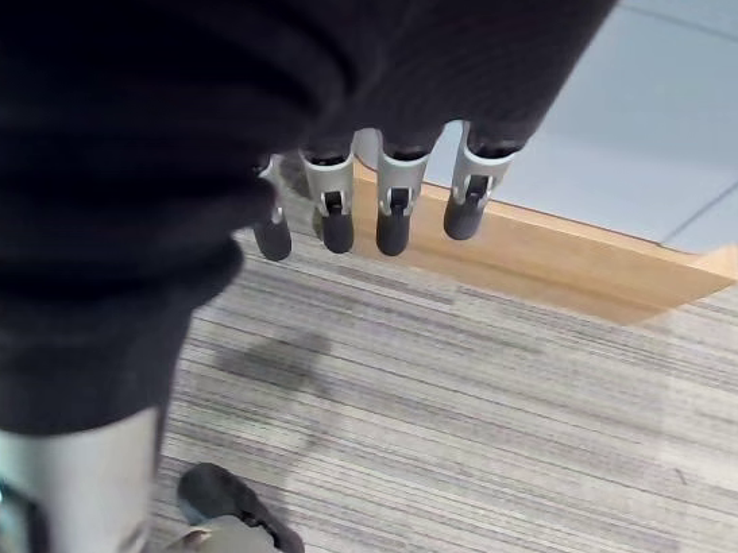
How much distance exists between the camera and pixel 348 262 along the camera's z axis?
654 mm

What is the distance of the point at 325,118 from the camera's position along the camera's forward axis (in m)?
0.080

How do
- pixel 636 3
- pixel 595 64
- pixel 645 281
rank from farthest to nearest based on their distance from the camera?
pixel 645 281
pixel 595 64
pixel 636 3

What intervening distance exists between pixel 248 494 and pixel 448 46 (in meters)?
0.543

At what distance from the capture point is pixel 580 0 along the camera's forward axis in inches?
3.06

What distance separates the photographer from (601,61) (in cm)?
34.1

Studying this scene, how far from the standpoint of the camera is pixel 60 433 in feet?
0.232

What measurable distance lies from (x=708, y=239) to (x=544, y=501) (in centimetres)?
36.8

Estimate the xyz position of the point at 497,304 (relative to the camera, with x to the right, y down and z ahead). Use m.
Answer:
(0.194, 0.044, 0.663)

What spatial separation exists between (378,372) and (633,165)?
0.374m

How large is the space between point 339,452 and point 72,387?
52.9cm

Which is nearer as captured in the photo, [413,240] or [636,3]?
[636,3]

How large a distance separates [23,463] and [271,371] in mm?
518

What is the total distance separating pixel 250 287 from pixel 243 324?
5.6 cm

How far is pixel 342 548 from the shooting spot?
0.505 m

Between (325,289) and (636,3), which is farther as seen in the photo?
(325,289)

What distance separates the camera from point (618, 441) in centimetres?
60.9

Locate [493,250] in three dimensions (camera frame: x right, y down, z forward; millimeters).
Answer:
(165, -34, 586)

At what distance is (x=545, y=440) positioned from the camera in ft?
1.953

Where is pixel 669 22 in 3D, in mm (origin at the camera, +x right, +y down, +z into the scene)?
(196, -166, 304)

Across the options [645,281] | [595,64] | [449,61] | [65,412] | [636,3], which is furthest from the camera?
[645,281]

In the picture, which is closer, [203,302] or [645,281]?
[203,302]

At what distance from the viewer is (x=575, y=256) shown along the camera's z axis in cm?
55.8
